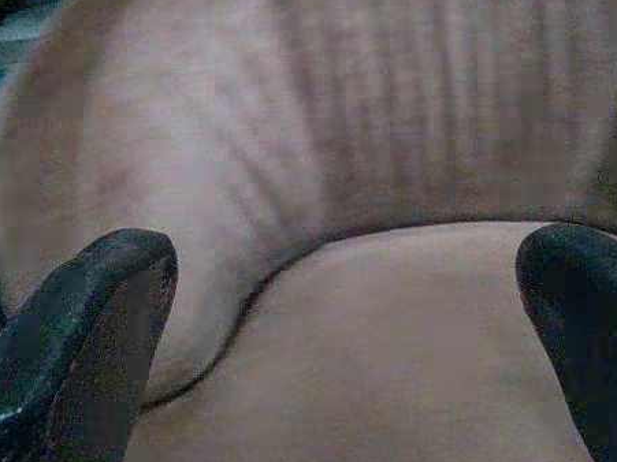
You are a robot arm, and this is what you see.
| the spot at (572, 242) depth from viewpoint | 9.2cm. |
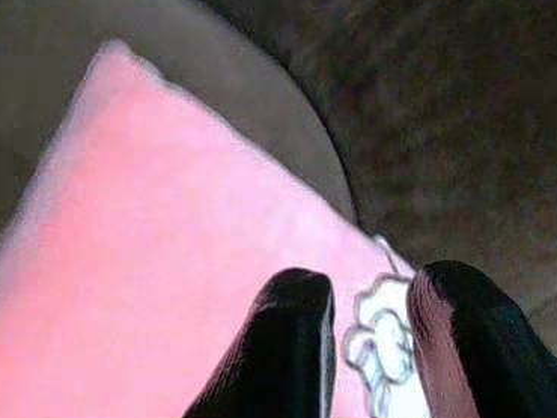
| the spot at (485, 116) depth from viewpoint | 39.6cm. |
